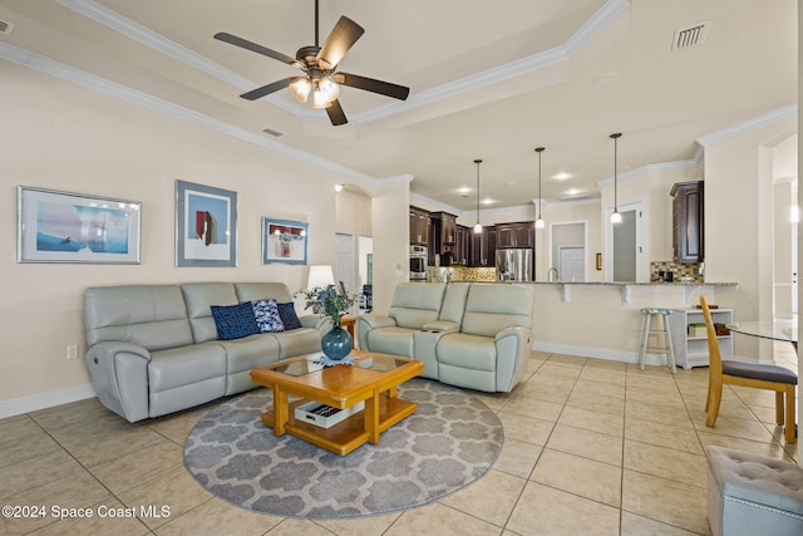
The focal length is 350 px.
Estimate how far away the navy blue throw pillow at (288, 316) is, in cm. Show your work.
Edge pixels: (284, 303), (293, 329)
True size ~ 33.5 cm
Apparent size = sqrt((293 - 284)**2 + (329 - 303)**2) = 28 px
Distance from the camera = focal length * true size / apparent size = 350 * 33.5 / 28 = 418.8 cm
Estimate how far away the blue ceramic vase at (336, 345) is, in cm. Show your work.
Edge pixels: (336, 324), (336, 361)
True size ~ 29.0 cm
Apparent size = 361 - 324 = 37 px
Distance from the camera = focal length * true size / apparent size = 350 * 29.0 / 37 = 274.3 cm
